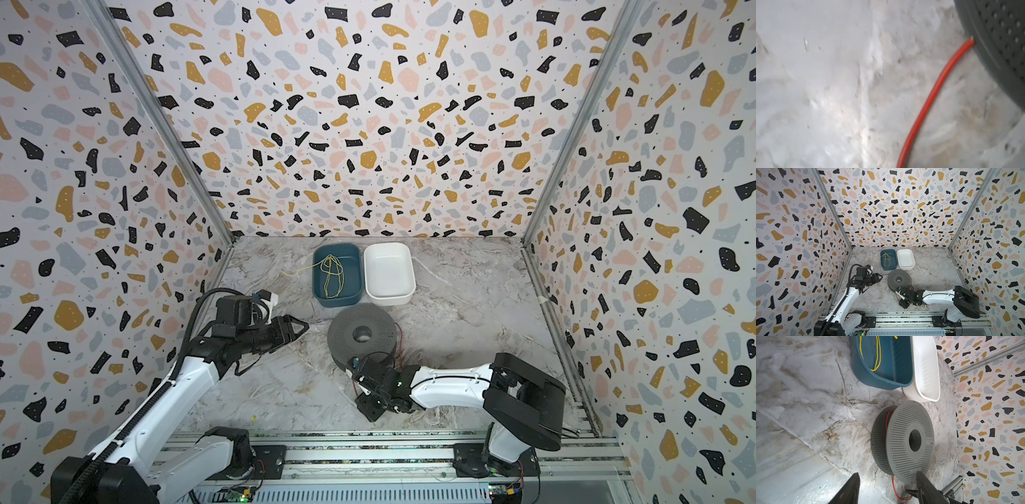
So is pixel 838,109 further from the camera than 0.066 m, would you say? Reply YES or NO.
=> YES
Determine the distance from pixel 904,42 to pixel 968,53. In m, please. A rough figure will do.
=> They're about 0.03 m apart.
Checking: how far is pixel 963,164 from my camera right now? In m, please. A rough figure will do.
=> About 0.09 m from the camera.
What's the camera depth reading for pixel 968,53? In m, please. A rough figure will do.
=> That's 0.10 m.
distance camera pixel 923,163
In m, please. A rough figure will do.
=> It's roughly 0.10 m from the lens.
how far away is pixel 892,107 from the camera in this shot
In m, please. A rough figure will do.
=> Estimated at 0.10 m.
